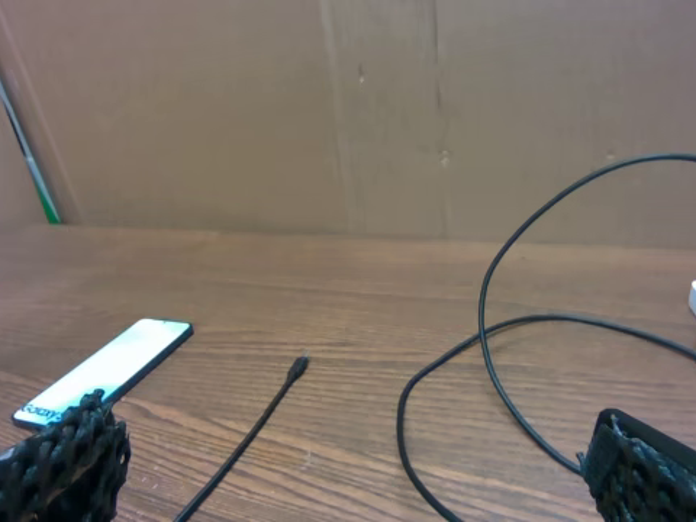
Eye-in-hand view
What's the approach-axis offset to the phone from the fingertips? around 28.4 centimetres
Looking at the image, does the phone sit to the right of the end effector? no
